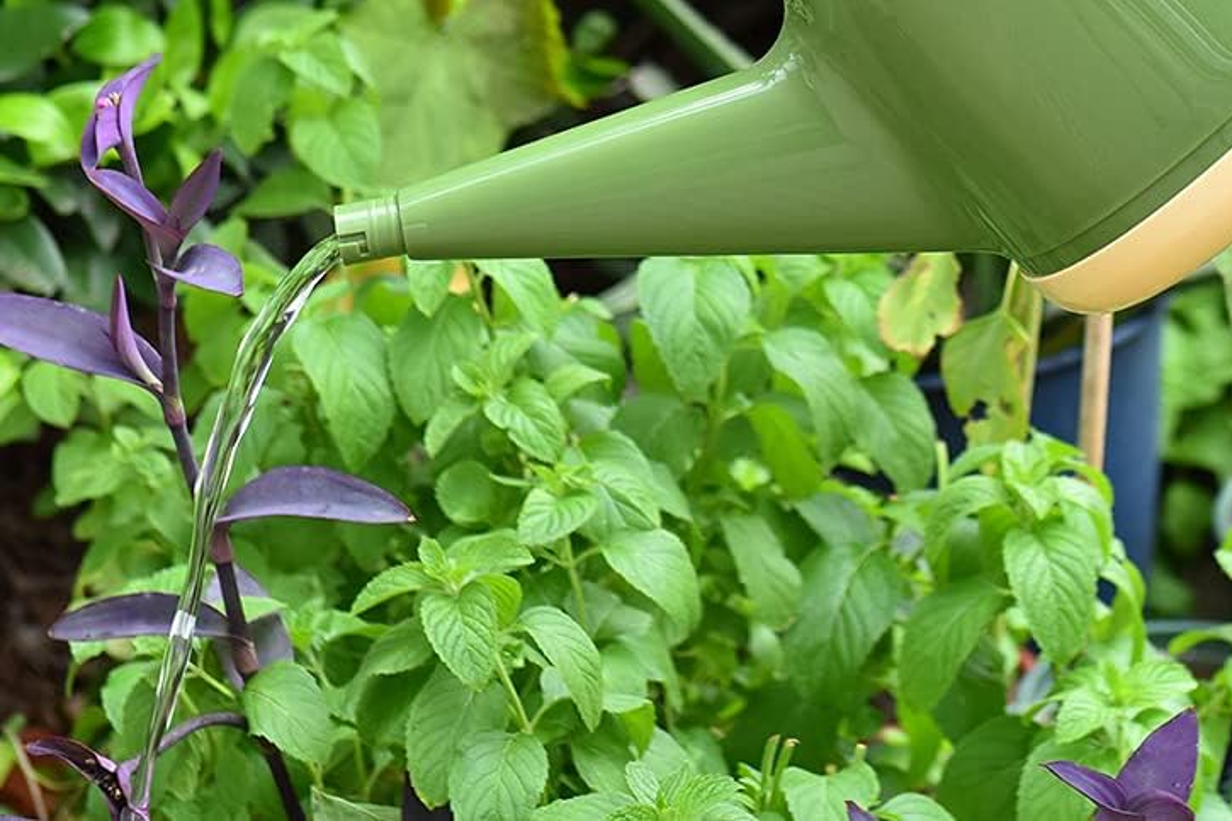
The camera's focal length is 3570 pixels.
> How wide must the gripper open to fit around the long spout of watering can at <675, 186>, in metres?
0.056 metres.
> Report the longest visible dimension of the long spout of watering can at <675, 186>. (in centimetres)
20.7 centimetres.
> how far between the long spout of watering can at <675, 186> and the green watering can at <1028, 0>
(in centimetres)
15.0 centimetres.
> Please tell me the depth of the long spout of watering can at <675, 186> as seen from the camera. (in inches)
50.8 inches.
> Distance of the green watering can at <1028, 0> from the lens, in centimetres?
124.7 centimetres.
